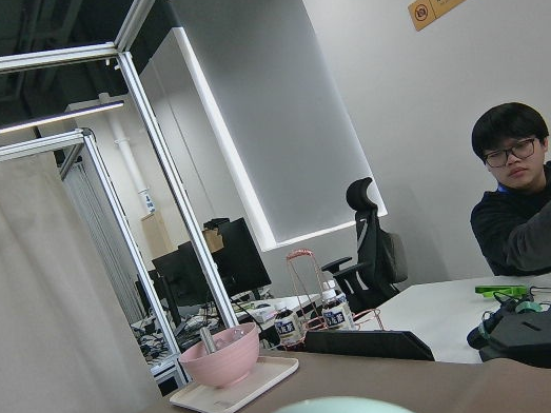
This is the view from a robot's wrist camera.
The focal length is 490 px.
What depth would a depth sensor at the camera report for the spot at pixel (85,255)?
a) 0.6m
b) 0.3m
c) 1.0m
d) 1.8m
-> d
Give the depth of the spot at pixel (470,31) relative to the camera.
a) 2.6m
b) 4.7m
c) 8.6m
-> a
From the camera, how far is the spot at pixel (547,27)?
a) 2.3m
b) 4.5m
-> a
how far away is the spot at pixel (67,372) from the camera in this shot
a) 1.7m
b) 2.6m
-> a
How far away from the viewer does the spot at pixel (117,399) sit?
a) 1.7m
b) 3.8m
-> a
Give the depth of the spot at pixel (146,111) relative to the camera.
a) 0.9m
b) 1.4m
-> b
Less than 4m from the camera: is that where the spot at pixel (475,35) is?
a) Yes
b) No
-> a
